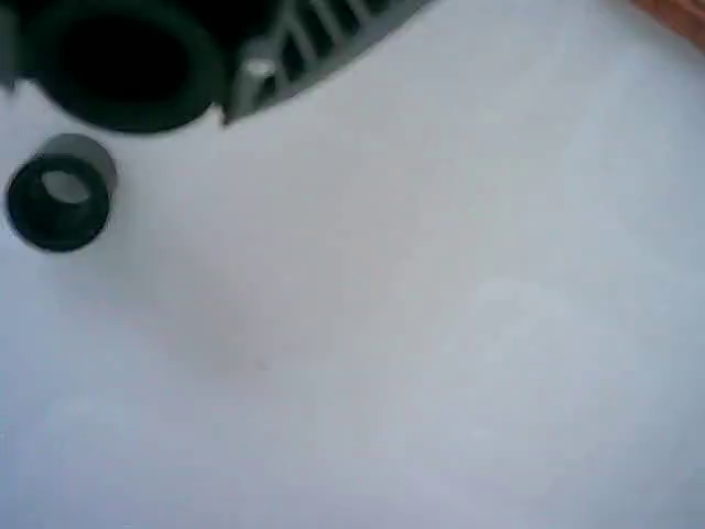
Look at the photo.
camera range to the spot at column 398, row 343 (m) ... 0.244
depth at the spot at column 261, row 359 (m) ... 0.242
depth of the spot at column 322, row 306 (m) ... 0.244
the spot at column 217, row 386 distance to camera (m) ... 0.240
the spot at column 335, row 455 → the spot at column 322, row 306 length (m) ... 0.070
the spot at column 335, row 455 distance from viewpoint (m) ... 0.237
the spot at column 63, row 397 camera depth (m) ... 0.234
